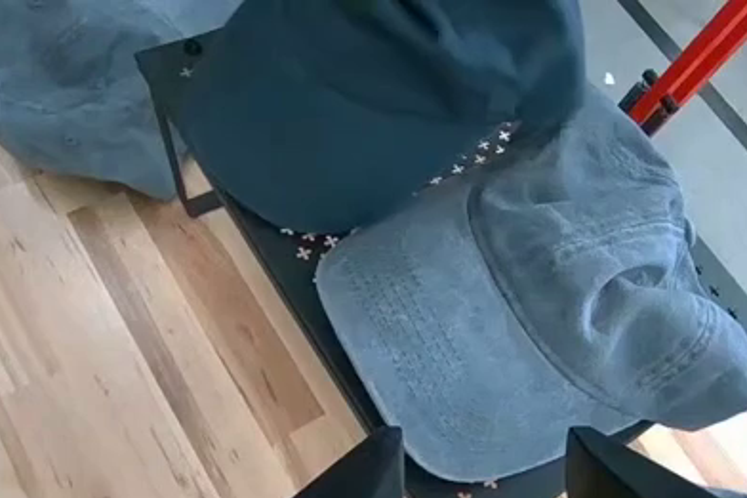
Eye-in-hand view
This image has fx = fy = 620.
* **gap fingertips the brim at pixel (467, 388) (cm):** 15.6
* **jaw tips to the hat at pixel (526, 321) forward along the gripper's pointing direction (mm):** 166
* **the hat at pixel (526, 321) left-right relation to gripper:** right
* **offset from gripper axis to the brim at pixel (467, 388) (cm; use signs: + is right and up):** 0.3, -5.6
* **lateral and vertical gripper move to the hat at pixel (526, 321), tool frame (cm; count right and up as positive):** 3.0, -3.3
